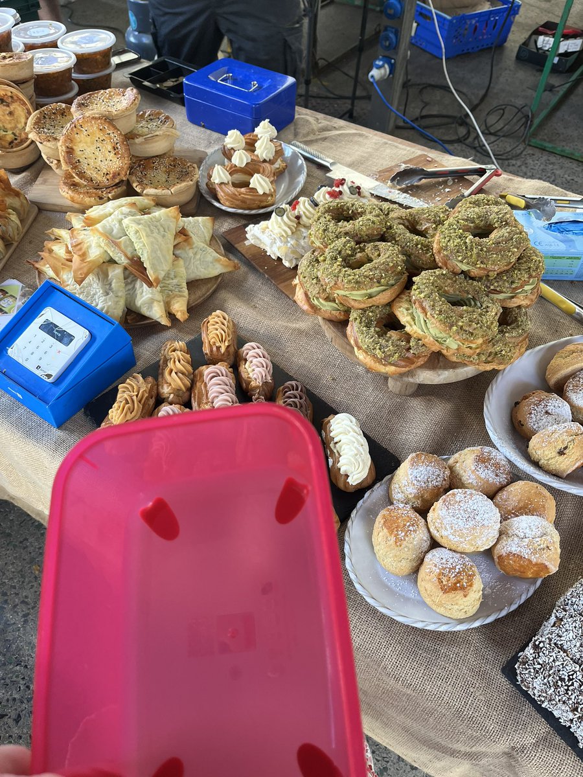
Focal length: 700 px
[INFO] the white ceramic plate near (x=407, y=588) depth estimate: 30 inches.
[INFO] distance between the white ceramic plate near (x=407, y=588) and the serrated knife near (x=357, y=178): 29 inches.
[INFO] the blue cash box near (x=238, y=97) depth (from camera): 51 inches.
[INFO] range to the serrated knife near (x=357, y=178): 48 inches.
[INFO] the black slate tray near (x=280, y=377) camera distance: 38 inches.
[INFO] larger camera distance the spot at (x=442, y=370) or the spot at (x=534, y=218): The spot at (x=534, y=218).
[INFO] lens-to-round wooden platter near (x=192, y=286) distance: 43 inches.
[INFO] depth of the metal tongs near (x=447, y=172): 47 inches.
